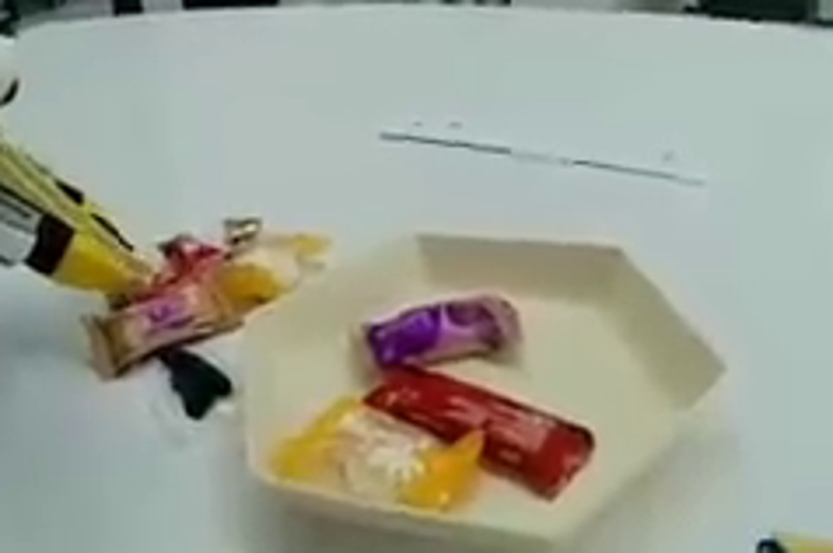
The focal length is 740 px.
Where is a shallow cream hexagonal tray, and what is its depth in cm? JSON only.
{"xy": [610, 358], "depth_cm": 33.2}
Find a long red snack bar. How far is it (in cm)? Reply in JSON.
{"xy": [533, 446], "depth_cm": 27.3}
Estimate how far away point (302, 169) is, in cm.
62.3
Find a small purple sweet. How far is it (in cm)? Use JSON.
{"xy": [477, 323], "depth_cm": 34.3}
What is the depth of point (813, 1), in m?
2.614
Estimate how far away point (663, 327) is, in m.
0.315
